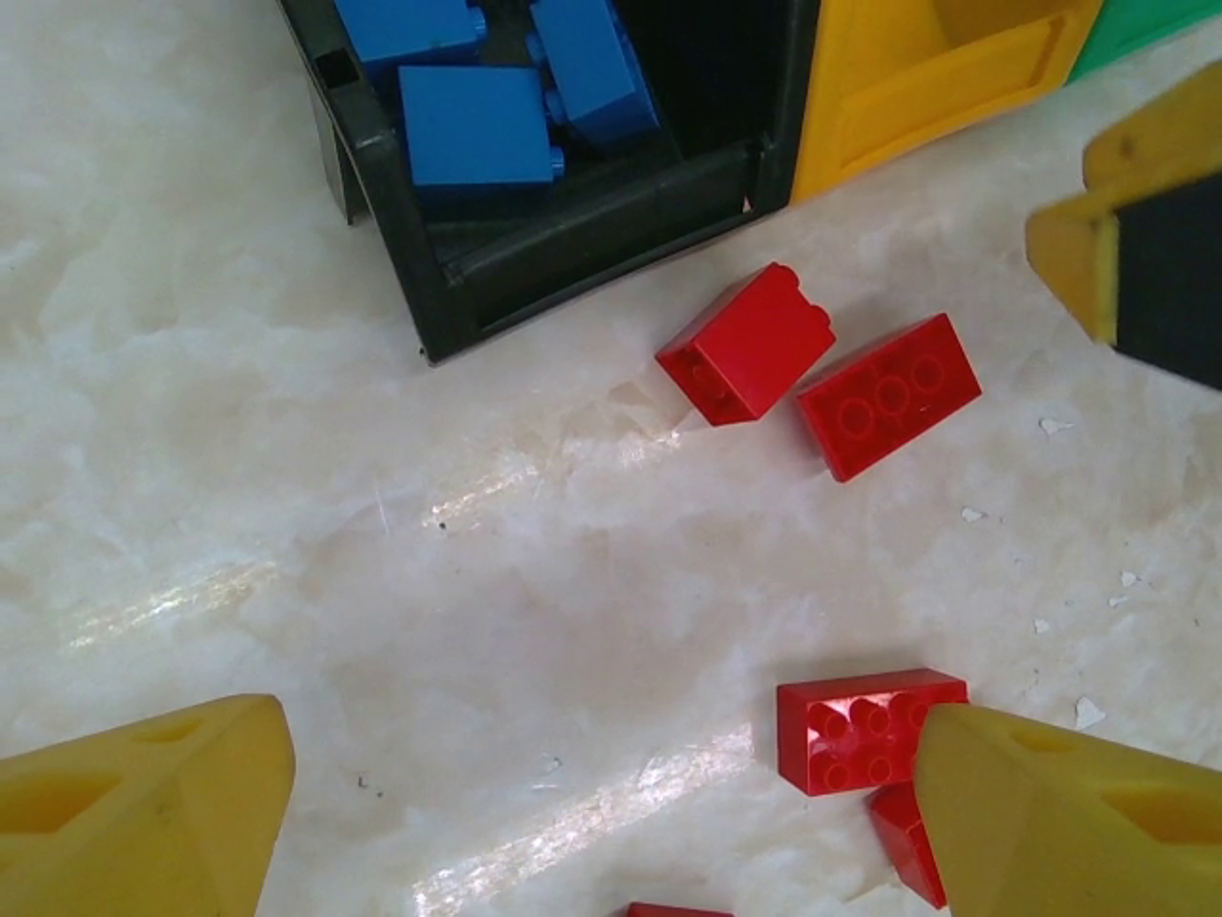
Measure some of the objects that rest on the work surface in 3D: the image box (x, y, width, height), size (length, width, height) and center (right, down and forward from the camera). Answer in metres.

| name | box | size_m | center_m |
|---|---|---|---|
| red toy brick | [657, 264, 177, 162] | [0.043, 0.034, 0.032] | [0.041, -0.035, 0.242] |

